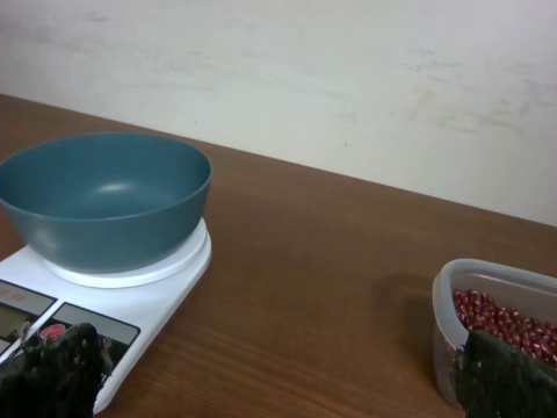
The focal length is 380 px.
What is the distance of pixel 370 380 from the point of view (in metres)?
0.289

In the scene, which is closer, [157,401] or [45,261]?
[157,401]

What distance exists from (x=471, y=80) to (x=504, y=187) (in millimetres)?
170

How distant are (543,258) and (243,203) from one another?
1.305ft

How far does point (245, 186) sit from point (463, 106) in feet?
1.087

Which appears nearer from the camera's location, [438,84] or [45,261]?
[45,261]

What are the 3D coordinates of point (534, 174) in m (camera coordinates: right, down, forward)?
(0.374, -0.050, 0.539)

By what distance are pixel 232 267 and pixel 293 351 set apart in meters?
0.116

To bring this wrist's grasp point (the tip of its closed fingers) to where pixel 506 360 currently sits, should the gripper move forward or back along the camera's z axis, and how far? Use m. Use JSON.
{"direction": "back", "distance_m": 0.019}

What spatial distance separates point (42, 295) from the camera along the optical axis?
293mm

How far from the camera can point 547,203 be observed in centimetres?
55.2

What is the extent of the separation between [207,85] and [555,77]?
1.652 feet

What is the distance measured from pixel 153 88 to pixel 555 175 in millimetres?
652

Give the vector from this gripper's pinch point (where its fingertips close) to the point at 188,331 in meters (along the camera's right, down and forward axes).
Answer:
(-0.075, 0.065, 0.214)

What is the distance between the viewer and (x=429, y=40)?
505 mm

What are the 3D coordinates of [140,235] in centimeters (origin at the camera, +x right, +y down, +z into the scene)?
(-9.9, 1.9, 27.3)

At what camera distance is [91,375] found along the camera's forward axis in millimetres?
91

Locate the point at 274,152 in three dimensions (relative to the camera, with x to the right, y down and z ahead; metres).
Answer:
(-0.006, -0.096, 0.647)

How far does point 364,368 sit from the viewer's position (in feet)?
0.979

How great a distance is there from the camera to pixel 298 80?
58.2cm

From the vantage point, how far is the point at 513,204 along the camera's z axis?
0.567m

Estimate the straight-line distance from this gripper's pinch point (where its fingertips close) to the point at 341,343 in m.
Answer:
0.242

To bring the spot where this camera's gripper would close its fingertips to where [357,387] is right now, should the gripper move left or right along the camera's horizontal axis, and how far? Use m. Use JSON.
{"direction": "right", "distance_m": 0.059}

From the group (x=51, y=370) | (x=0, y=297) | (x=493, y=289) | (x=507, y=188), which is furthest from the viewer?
(x=507, y=188)

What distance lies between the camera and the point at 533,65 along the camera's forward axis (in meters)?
0.482

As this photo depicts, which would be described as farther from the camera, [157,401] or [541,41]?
[541,41]

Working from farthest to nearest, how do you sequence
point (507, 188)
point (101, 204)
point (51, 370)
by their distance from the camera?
point (507, 188) → point (101, 204) → point (51, 370)
